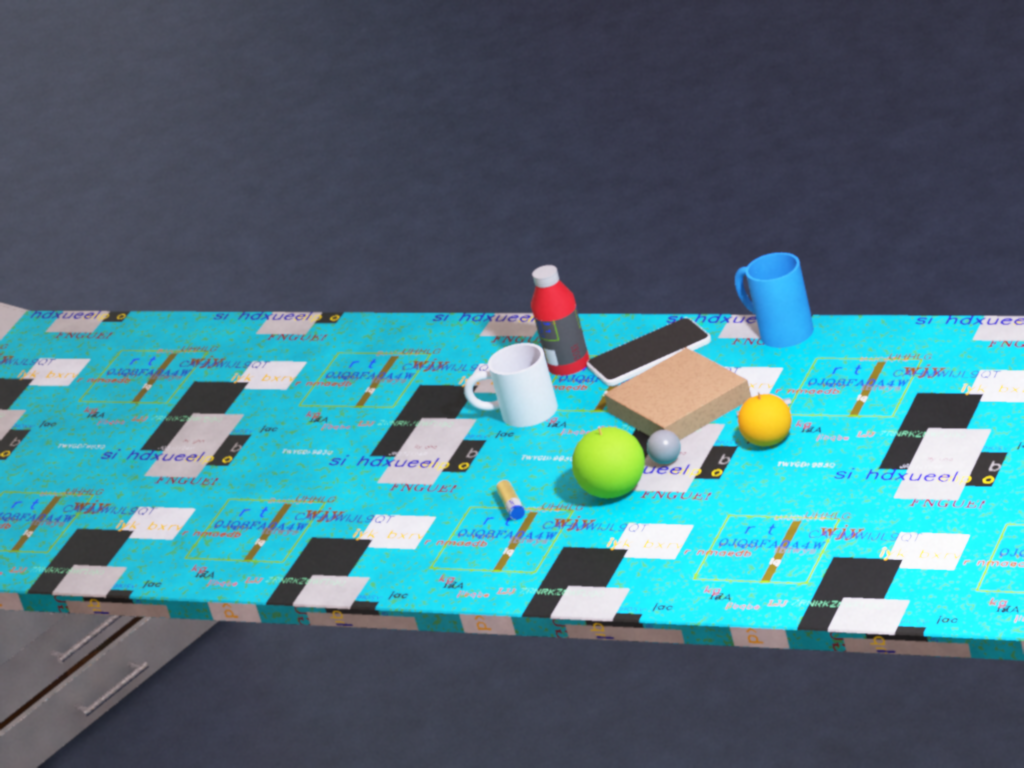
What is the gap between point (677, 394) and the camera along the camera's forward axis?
13.620ft

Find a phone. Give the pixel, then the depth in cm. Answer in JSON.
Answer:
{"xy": [647, 351], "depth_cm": 429.2}

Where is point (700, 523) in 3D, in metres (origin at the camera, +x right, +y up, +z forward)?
(0.213, -0.157, 3.959)

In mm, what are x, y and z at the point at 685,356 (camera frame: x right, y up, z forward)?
(209, 33, 4221)

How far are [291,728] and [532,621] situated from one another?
1.535m

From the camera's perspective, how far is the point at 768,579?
150.94 inches

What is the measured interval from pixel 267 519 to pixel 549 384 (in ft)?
1.230

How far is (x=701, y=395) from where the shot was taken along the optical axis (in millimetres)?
4137

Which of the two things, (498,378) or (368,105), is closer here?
(498,378)

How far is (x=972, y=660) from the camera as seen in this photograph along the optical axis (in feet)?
16.736

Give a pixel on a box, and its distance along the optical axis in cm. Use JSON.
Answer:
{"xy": [678, 395], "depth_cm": 414.9}

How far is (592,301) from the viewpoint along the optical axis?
625.6 cm

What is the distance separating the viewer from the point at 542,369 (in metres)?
4.204

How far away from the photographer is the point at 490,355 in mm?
4389

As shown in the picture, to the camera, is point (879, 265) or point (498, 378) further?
point (879, 265)

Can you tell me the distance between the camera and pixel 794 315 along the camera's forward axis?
422.1 cm

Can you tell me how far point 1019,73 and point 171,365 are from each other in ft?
8.367

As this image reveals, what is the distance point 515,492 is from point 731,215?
2397mm

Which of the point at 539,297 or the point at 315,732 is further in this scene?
the point at 315,732
